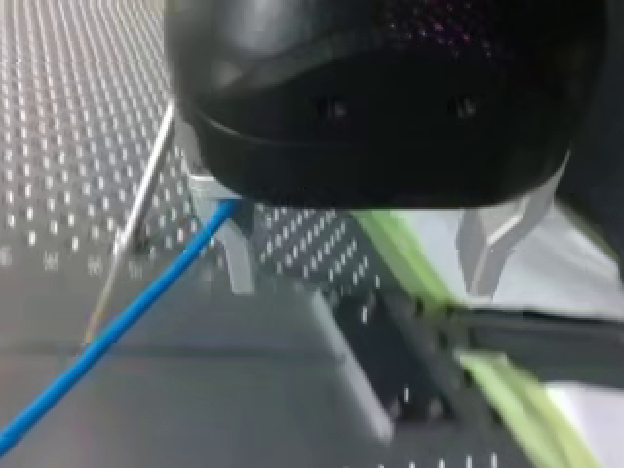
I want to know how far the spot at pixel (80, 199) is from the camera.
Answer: 33.3 cm.
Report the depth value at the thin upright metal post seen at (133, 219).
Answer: 31.3 cm.
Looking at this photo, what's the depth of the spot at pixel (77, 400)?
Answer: 22.9 cm.
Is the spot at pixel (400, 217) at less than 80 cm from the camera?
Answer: Yes.
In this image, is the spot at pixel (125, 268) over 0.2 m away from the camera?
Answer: Yes.
